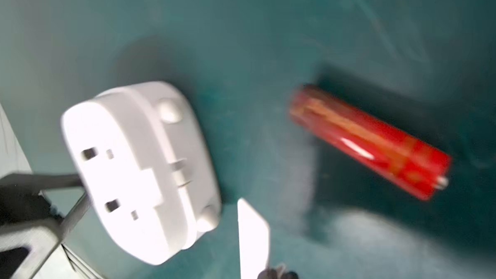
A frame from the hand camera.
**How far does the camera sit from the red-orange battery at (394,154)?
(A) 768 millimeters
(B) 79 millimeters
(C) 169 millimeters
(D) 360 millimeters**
(B)

